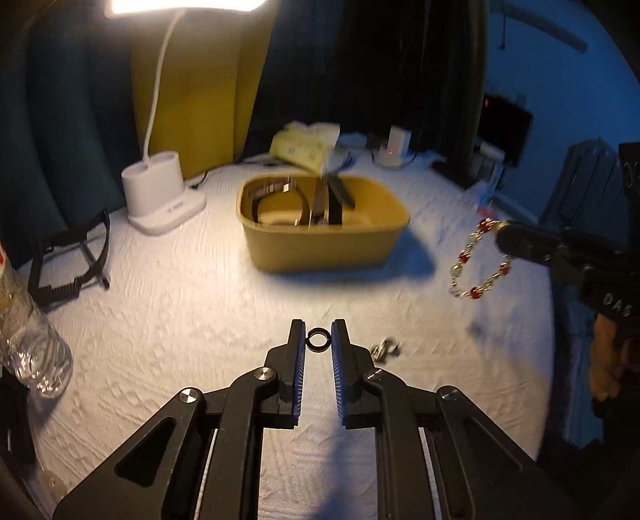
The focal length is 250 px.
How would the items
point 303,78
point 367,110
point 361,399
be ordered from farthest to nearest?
point 367,110
point 303,78
point 361,399

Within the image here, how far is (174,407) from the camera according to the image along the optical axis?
0.058 m

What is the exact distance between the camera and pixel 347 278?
9.22 inches

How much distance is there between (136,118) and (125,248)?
20.4cm

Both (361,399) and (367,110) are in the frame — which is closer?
(361,399)

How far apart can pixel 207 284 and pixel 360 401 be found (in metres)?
0.180

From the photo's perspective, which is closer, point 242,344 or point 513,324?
point 242,344

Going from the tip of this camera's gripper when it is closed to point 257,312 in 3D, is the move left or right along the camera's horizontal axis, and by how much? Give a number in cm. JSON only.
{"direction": "left", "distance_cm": 4.9}

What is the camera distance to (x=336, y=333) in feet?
0.359

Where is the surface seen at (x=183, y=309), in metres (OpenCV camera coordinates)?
(-0.113, 0.040, 0.184)

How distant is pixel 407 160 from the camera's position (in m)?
0.482

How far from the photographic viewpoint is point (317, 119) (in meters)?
0.601

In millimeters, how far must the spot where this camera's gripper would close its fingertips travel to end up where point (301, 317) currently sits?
67

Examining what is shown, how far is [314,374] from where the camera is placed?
0.159 meters

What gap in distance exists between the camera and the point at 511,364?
0.166 meters

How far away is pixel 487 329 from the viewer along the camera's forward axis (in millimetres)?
197

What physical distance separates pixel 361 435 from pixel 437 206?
0.369 metres

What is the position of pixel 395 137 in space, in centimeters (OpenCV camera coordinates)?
(17.1, -27.1, 47.4)

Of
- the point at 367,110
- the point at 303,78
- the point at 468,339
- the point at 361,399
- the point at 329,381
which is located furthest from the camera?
the point at 367,110

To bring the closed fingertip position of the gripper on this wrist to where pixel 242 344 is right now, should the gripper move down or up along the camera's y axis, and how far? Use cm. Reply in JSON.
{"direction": "down", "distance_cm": 2.7}

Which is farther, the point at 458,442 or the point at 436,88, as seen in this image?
the point at 436,88

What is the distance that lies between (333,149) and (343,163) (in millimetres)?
45

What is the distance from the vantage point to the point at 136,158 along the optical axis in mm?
290

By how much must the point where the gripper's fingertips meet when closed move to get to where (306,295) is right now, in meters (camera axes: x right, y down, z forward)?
(-0.009, -0.005, 0.083)

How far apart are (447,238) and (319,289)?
0.206m

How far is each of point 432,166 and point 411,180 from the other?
0.129 m

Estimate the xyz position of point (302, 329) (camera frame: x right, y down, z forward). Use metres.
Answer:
(-0.007, 0.032, 0.114)
